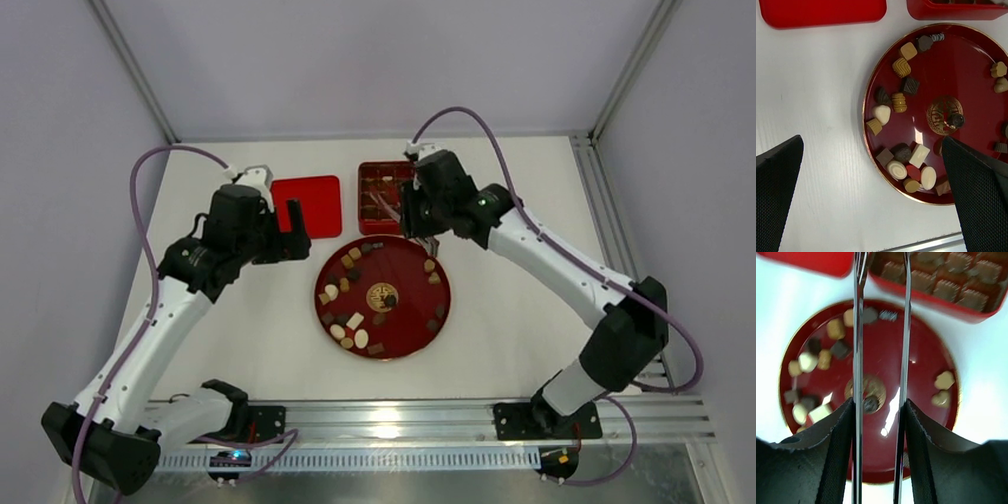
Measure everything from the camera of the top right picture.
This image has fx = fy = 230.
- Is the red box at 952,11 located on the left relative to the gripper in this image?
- No
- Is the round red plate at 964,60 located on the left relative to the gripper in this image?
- No
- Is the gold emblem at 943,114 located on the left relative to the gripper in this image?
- No
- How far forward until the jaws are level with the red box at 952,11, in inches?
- 10.3in
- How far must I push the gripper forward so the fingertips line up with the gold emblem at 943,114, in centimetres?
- 16.9cm
